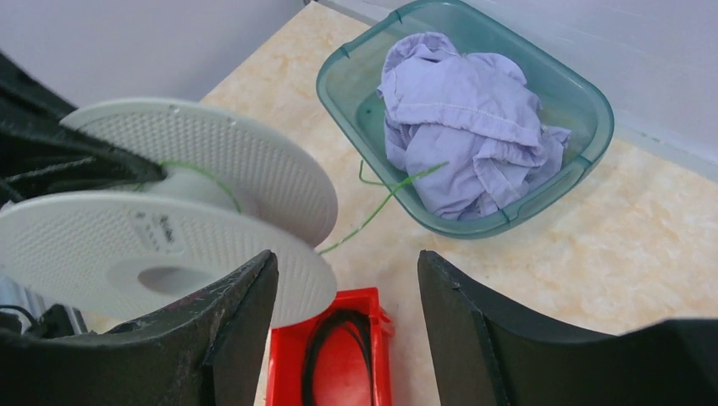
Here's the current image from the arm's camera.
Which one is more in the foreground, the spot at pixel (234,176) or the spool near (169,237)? spool near (169,237)
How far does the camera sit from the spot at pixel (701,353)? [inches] 1.3
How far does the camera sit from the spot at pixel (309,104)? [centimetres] 63.9
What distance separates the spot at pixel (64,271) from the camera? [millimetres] 211
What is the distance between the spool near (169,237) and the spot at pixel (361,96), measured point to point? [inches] 18.7
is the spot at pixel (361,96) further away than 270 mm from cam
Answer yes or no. Yes.
